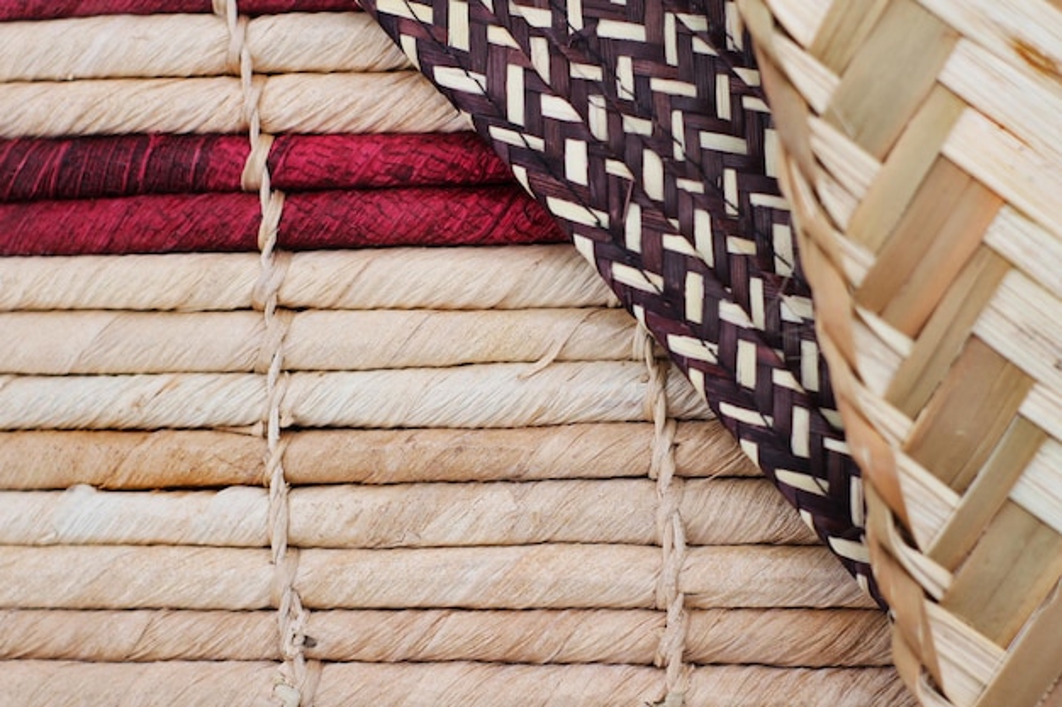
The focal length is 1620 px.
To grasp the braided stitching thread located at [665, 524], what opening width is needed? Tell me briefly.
roughly 0.3 centimetres
